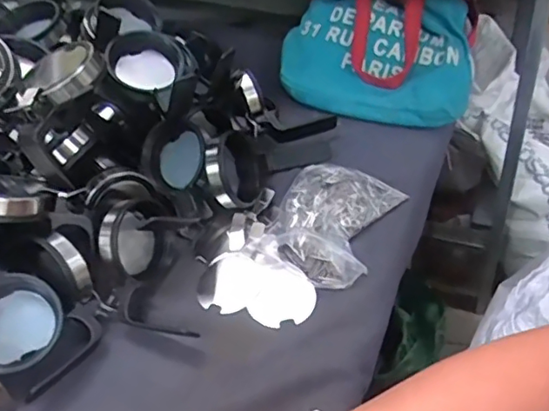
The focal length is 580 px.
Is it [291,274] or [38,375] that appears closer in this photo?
[38,375]

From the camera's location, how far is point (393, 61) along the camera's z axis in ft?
2.07

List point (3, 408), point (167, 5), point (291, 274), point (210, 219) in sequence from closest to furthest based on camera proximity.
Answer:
point (3, 408) < point (291, 274) < point (210, 219) < point (167, 5)

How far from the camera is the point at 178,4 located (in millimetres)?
825

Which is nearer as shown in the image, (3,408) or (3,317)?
(3,408)

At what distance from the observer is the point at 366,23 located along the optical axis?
0.64 metres

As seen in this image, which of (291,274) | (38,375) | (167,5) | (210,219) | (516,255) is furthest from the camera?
(516,255)

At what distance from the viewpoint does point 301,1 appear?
0.71 metres

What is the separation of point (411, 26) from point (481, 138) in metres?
0.35

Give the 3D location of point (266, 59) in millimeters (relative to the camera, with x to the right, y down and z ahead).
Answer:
(-10, -212, 844)

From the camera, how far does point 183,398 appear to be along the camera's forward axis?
411mm

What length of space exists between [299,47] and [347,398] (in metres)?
0.42

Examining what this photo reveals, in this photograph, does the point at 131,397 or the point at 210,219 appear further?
the point at 210,219

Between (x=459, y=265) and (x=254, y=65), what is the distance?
50.7 centimetres

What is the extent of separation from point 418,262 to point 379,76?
1.645 ft

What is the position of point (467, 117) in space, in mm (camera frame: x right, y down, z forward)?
(311, -142, 914)

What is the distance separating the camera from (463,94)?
23.96 inches

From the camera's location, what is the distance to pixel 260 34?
2.668ft

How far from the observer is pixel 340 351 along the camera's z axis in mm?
425

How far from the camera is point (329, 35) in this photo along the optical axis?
657 mm

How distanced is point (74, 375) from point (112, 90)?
0.26 meters

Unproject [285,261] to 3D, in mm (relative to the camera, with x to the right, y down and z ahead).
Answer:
(10, 47, 491)

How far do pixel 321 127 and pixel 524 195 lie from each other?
45.0 cm
